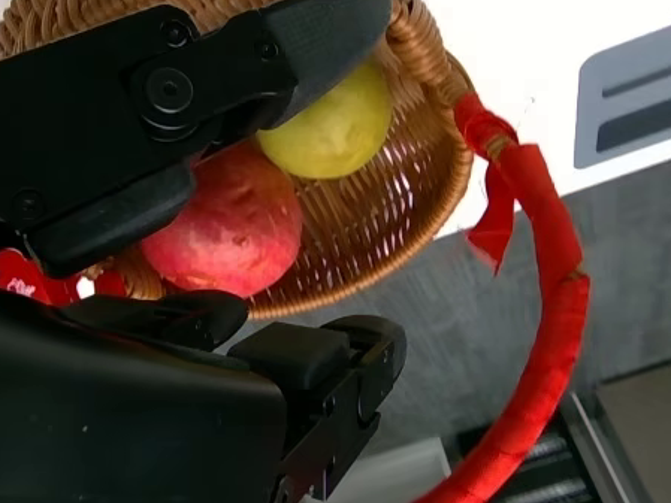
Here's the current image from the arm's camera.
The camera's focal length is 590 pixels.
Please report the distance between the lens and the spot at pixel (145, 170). 0.078 m
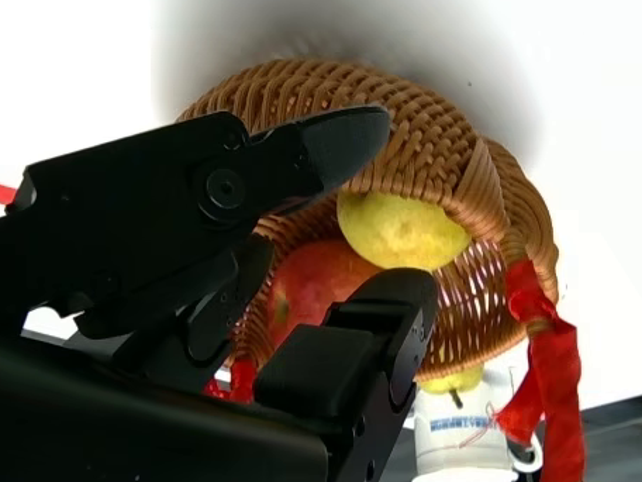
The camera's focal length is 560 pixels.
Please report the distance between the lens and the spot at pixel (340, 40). 0.232 m
